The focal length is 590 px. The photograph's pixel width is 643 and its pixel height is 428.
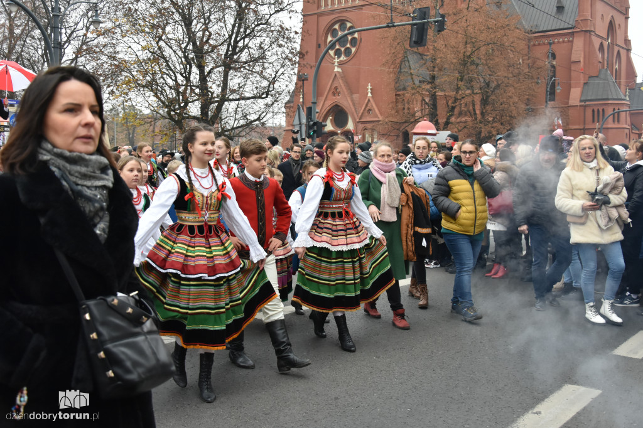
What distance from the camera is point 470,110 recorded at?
3578cm

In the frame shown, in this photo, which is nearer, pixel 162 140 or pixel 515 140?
pixel 515 140

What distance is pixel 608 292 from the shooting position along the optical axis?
6.68 m

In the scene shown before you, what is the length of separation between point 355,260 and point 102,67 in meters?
18.0

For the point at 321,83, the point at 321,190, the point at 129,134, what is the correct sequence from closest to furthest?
the point at 321,190 < the point at 321,83 < the point at 129,134

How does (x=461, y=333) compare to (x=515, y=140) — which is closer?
(x=461, y=333)

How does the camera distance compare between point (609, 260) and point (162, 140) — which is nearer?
point (609, 260)

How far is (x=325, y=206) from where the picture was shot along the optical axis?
5.70 meters

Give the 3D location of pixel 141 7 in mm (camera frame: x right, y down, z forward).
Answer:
(-6330, -7258, 20609)

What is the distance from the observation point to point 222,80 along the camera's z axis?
22.3 metres

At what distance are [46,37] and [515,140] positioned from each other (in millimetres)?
11649

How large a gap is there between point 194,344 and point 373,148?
373 cm

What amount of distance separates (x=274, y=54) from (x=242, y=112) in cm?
261

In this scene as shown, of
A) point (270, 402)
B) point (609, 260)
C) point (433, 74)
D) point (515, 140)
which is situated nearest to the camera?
point (270, 402)

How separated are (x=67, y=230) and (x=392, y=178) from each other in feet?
16.8

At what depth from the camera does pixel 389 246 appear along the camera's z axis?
6762 millimetres

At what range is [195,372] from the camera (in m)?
5.13

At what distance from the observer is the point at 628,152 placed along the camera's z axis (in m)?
7.59

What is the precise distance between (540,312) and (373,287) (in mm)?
2446

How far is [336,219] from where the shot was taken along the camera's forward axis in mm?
5676

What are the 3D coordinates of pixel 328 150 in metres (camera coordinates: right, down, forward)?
(0.07, -0.62, 5.78)

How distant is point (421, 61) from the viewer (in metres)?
37.8

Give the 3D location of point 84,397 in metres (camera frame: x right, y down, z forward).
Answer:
(-0.81, 0.63, 2.00)
